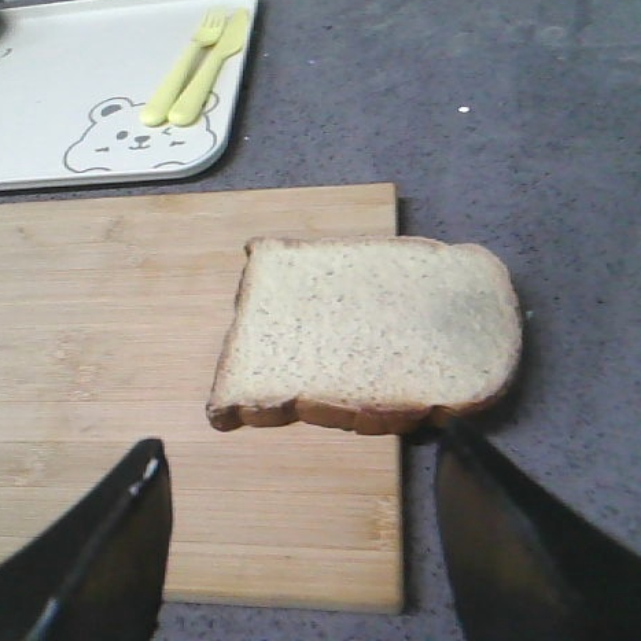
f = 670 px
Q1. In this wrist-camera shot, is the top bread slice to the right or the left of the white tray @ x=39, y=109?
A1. Right.

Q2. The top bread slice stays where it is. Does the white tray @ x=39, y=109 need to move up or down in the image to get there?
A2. Down.

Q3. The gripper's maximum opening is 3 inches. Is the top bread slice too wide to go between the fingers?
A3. Yes.

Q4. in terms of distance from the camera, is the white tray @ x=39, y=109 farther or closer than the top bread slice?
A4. Farther.

